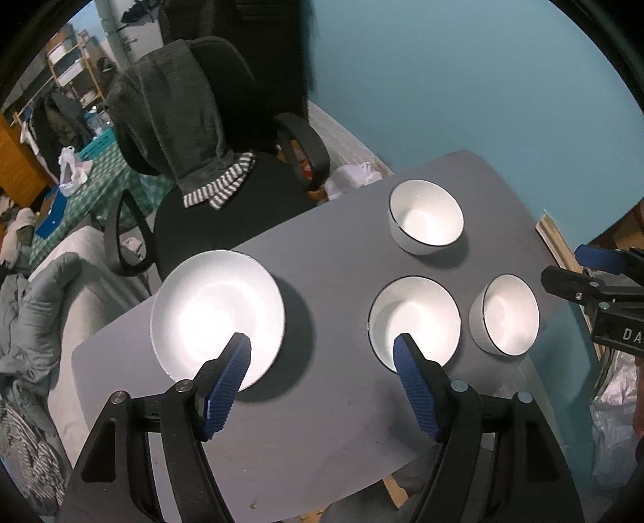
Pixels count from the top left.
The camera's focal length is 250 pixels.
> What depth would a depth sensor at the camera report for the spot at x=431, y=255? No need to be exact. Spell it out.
Thirty-two centimetres
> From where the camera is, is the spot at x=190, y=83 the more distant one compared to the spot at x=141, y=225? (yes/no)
No
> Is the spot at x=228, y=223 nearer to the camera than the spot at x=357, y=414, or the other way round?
The spot at x=357, y=414
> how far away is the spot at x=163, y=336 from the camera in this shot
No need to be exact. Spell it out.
Twenty-five centimetres
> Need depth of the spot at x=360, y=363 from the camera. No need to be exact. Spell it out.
Twenty-seven centimetres
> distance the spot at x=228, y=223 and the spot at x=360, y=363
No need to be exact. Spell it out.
Forty-eight centimetres
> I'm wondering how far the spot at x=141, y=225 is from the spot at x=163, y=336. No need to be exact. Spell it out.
Forty-nine centimetres
